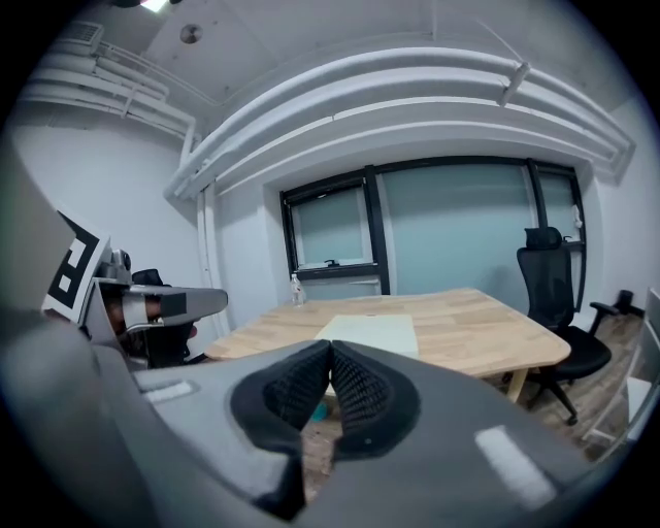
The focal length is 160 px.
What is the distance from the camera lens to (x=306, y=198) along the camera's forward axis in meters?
1.45

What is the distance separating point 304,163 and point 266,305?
1.31m

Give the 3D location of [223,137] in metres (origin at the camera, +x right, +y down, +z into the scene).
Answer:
(-0.754, -0.863, 0.770)

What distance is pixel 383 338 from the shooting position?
446mm

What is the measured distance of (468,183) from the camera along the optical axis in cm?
102.4

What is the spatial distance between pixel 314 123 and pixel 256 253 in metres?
1.20

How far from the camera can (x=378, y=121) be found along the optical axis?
2.925 ft

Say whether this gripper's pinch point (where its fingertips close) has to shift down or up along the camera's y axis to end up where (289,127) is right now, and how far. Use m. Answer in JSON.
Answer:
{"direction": "up", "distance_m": 0.974}

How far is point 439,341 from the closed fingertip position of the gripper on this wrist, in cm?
54.3

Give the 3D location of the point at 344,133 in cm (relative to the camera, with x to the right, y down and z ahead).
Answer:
(9.7, -99.7, 100.1)

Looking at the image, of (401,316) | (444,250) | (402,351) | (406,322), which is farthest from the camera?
(444,250)

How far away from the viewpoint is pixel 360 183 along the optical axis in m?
1.27

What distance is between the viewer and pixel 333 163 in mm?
1128

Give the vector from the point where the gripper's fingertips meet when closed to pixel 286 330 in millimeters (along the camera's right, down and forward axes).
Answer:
(-217, 278, 598)

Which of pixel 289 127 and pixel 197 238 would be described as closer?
pixel 289 127

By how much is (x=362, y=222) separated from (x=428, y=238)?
1.964 feet

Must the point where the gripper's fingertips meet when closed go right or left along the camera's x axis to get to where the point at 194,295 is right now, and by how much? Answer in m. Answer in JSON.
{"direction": "left", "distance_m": 0.120}

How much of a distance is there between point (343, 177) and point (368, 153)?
0.35 meters

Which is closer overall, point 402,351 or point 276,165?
point 402,351

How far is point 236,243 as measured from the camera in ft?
4.79

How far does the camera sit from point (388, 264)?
1.32 metres

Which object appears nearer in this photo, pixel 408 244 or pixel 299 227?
pixel 408 244

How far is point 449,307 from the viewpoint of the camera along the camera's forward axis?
65.0 centimetres

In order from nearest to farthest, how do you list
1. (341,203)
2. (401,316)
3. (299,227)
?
(401,316), (341,203), (299,227)

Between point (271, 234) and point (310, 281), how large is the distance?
0.61m

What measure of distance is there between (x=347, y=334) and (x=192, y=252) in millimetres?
2031

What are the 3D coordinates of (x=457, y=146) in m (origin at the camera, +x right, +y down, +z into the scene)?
(0.982, -0.910, 0.856)
